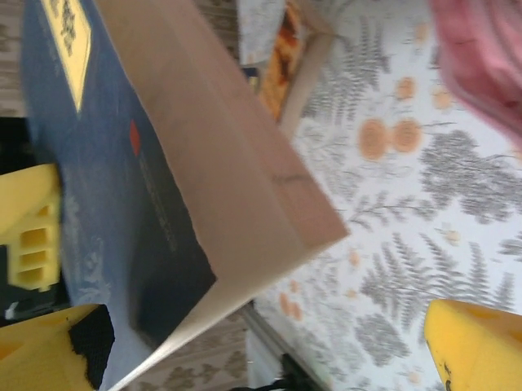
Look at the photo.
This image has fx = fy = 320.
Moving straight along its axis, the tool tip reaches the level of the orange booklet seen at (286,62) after 36.5cm.
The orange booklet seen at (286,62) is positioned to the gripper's right.
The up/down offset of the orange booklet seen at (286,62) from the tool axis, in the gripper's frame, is 5.4cm up.
